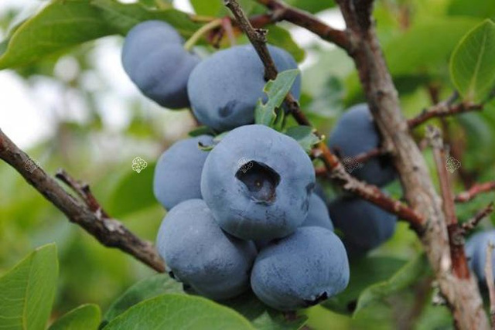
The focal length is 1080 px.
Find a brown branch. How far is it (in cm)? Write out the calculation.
Pixel: (448, 205)
Edges: (431, 126), (462, 277)
Size in the image = √((462 - 431)² + (277 - 126)²) = 154 px
Physical size ≈ 2.5 cm
Depth = focal length × physical size / size in the image = 1080 × 2.5 / 154 = 17.5 cm
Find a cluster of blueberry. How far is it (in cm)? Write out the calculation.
Pixel: (250, 181)
Edges: (143, 23), (326, 297)
Size in the image = √((326 - 143)² + (297 - 23)²) = 329 px
Physical size ≈ 4.7 cm
Depth = focal length × physical size / size in the image = 1080 × 4.7 / 329 = 15.4 cm
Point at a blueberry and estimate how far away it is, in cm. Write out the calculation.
Pixel: (257, 183)
Edges: (233, 130), (282, 236)
Size in the image = √((282 - 233)² + (236 - 130)²) = 117 px
Physical size ≈ 1.6 cm
Depth = focal length × physical size / size in the image = 1080 × 1.6 / 117 = 14.8 cm
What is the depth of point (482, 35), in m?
0.175
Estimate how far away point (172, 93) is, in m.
0.175
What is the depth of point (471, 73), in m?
0.184
